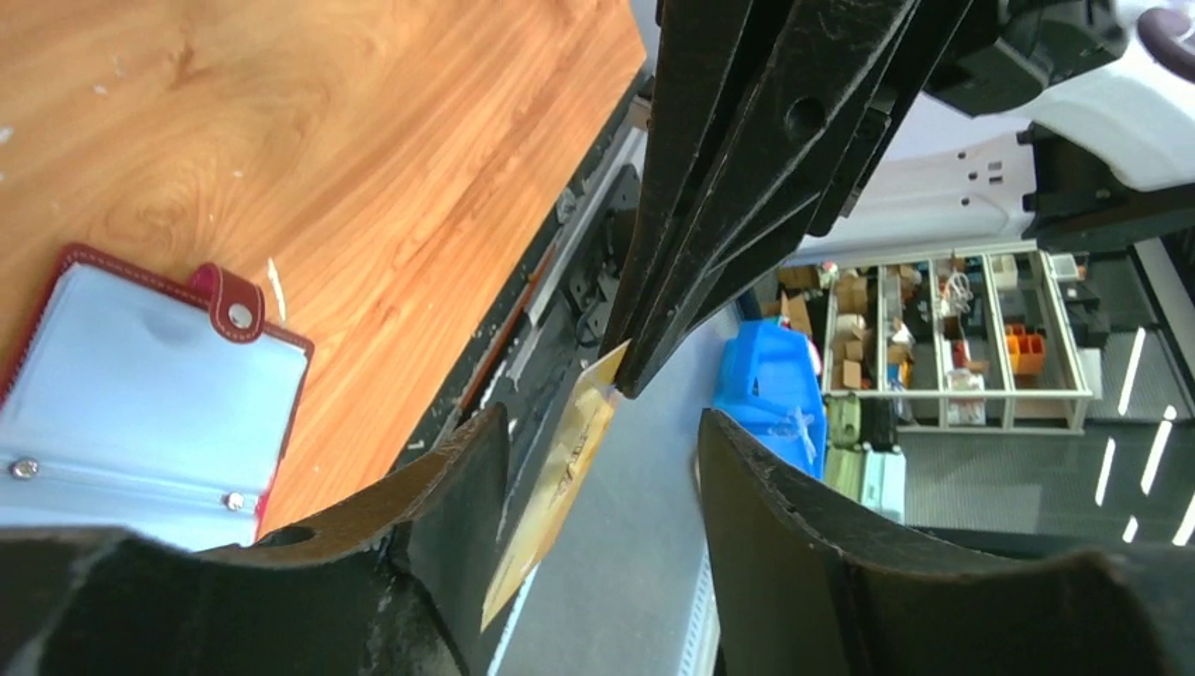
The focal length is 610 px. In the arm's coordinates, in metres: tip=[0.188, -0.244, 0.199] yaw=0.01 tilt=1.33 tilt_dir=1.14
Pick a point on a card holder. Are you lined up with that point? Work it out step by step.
Card holder: pixel (151, 383)
Spot straight below the gripper: (193, 425)
Error right in the image ≈ -0.018 m
Error up in the image ≈ 0.014 m
Image right, in the arm's axes = (cos(yaw), sin(yaw)) = (cos(0.01), sin(0.01)) = (1.000, 0.010)
Image up, in the arm's axes = (-sin(yaw), cos(yaw)) = (-0.010, 1.000)
Move = error right × image right + error up × image up = -0.018 × (1.000, 0.010) + 0.014 × (-0.010, 1.000) = (-0.018, 0.014) m
Target = tip + move = (0.188, -0.244) + (-0.018, 0.014) = (0.170, -0.230) m
Length of the move = √((-0.018)² + 0.014²) = 0.023 m
Lined up (within 0.02 m)? 0.023 ≥ 0.02, so no
